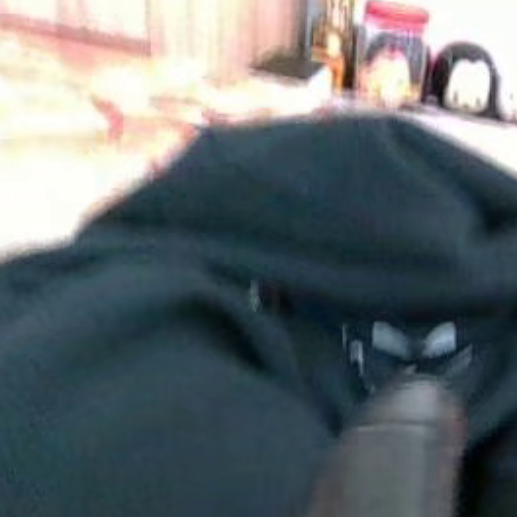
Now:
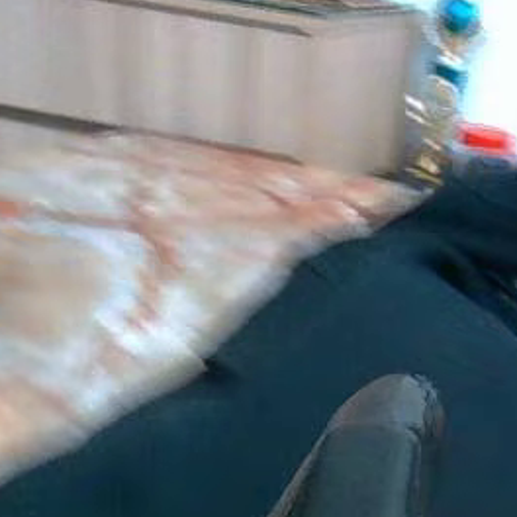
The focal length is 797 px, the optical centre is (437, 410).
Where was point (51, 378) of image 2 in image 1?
out of view
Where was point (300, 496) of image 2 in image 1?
on the gripper
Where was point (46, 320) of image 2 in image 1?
out of view
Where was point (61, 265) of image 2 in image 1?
out of view
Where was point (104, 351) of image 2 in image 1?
out of view
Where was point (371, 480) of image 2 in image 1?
on the gripper
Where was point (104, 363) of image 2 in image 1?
out of view
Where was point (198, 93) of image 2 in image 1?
out of view
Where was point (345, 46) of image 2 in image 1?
out of view
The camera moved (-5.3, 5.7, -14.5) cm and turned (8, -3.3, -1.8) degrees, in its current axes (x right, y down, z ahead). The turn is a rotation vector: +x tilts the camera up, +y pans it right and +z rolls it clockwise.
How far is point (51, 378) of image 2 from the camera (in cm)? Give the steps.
Match in image 1: out of view, so can't triangulate
Depth by eye ≈ 41.2 cm
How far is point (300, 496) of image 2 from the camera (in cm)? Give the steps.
Match in image 1: it moves with the camera, so can't triangulate
Depth by eye ≈ 6.9 cm
